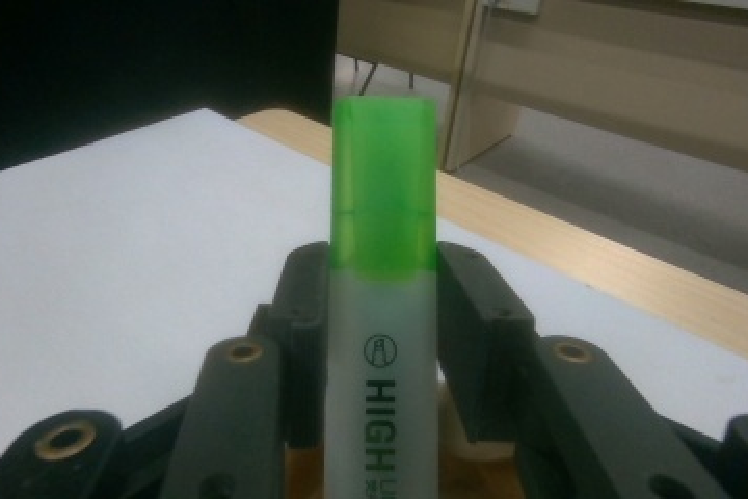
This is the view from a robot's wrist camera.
What would the bright green cap at pixel (383, 244) measure tip to tip (cm)?
Answer: 3.8 cm.
